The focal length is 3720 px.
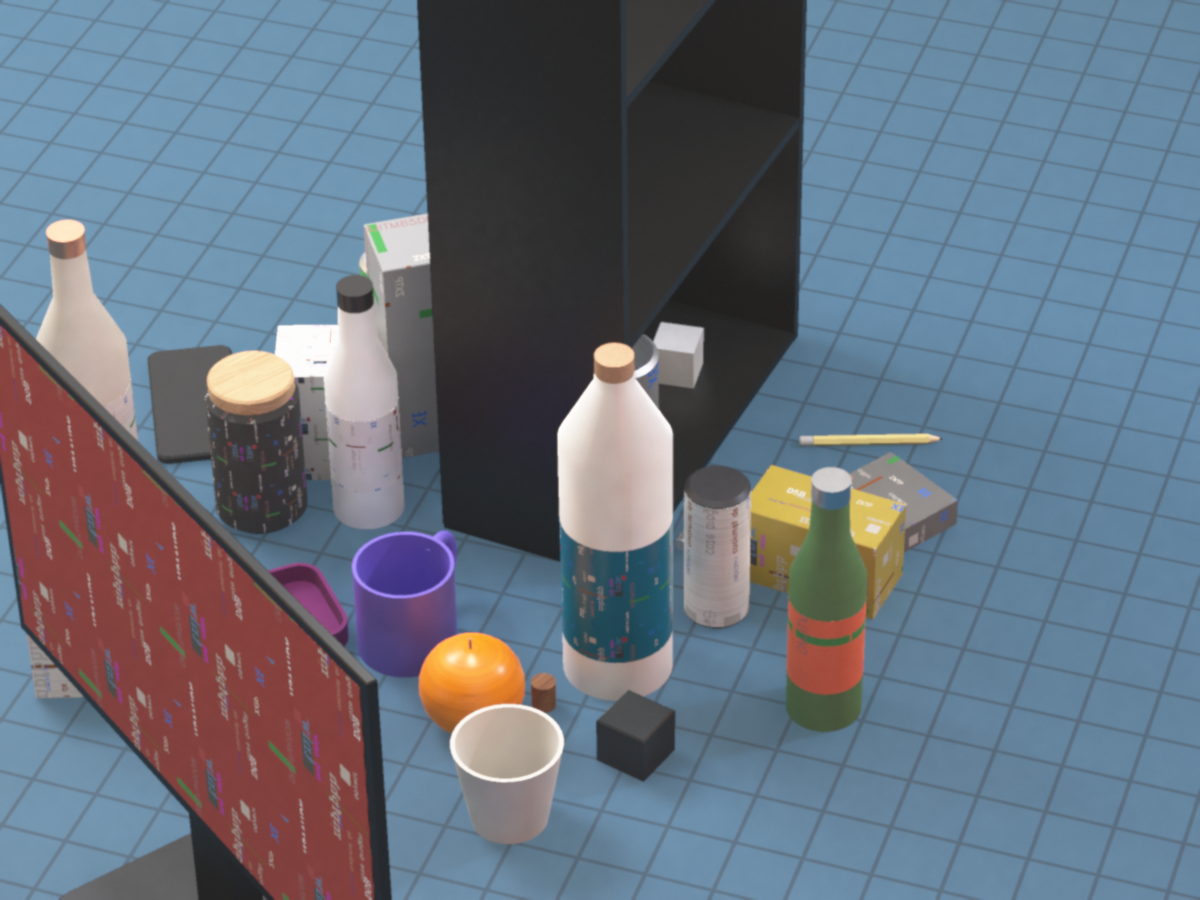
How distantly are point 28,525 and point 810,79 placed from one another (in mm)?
1205

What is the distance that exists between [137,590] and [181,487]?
0.153 metres

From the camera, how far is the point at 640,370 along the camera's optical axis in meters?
3.097

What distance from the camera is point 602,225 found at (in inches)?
112.37

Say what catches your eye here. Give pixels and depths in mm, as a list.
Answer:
- bottle (362, 415): 3049 mm
- cube (679, 354): 3237 mm

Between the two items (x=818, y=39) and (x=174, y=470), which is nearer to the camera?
(x=174, y=470)

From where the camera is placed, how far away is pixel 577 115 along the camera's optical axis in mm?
2801

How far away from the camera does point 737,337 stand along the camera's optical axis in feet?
10.870

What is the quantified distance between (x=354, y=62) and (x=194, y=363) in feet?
1.692

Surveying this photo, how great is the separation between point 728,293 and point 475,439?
37.4cm

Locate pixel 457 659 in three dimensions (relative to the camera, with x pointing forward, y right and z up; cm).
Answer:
(288.3, -11.0, -16.2)

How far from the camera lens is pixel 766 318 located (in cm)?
332.1

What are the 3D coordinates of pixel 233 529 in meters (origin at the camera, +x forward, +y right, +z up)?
(3.127, -0.308, -0.067)

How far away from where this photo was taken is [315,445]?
315.3 centimetres

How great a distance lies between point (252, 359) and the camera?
10.093 feet

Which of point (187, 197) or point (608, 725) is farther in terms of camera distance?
point (187, 197)

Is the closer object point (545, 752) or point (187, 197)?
point (545, 752)

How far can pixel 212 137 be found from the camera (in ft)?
11.779
